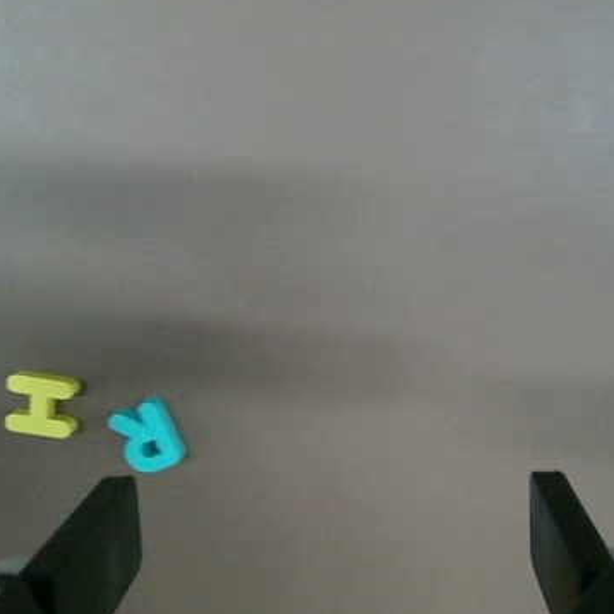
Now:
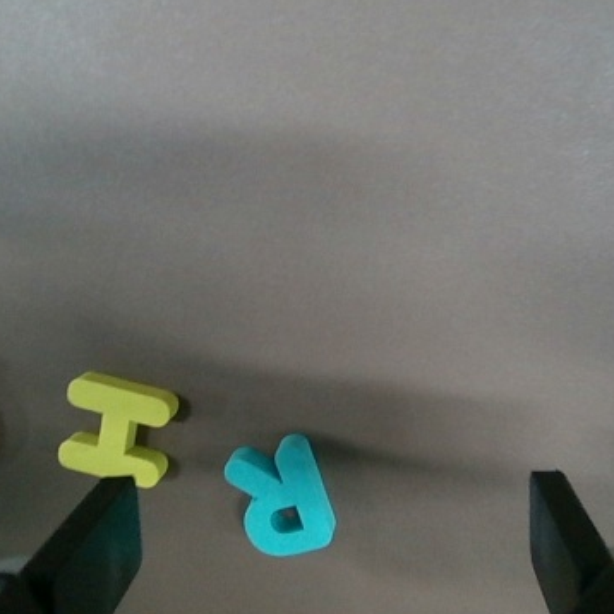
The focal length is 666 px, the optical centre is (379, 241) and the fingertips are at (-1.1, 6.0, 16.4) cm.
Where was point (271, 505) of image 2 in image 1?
[139, 440]
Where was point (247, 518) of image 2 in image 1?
[126, 450]
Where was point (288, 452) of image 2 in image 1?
[147, 407]
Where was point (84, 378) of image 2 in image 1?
[17, 374]
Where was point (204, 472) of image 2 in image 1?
[100, 425]
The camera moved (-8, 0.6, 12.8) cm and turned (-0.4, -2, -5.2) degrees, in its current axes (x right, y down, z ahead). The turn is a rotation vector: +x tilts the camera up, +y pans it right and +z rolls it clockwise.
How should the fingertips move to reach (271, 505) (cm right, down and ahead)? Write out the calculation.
In image 1: (139, 440)
Lens distortion: small
Without the rotation = (139, 440) rotated by (0.4, 2, 5.2) degrees = (149, 411)
Parallax in x = 149 - 271 = -122 px
Pixels from centre = 149 - 379 = -230 px
Depth = (focal length * move right - pixels from centre * move ahead) / parallax = (666 * (-8) - (-230) * 12.8) / (-122) = (-5328 - (-2944)) / (-122) = -2384 / (-122) = 19.5 cm
Right of the camera = (x - centre x) * depth / focal length = (271 - 379) * 19.5 / 666 = -3.2 cm
Down from the camera = (y - centre y) * depth / focal length = (505 - 241) * 19.5 / 666 = 7.7 cm
From the fingertips = (right, down, depth) - fingertips = (-3.2, 7.7, 19.5) - (-1.1, 6.0, 16.4) = (-2.1, 1.7, 3.1) cm
If I closed now, would that point be between the fingertips? no
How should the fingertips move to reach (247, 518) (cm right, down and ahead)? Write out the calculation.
In image 1: (126, 450)
Lens distortion: small
Without the rotation = (126, 450) rotated by (0.4, 2, 5.2) degrees = (135, 420)
Parallax in x = 135 - 247 = -112 px
Pixels from centre = 135 - 379 = -244 px
Depth = (focal length * move right - pixels from centre * move ahead) / parallax = (666 * (-8) - (-244) * 12.8) / (-112) = (-5328 - (-3123.2)) / (-112) = -2204.8 / (-112) = 19.7 cm
Right of the camera = (x - centre x) * depth / focal length = (247 - 379) * 19.7 / 666 = -3.9 cm
Down from the camera = (y - centre y) * depth / focal length = (518 - 241) * 19.7 / 666 = 8.2 cm
From the fingertips = (right, down, depth) - fingertips = (-3.9, 8.2, 19.7) - (-1.1, 6.0, 16.4) = (-2.8, 2.2, 3.3) cm
If I closed now, would that point be between the fingertips? no
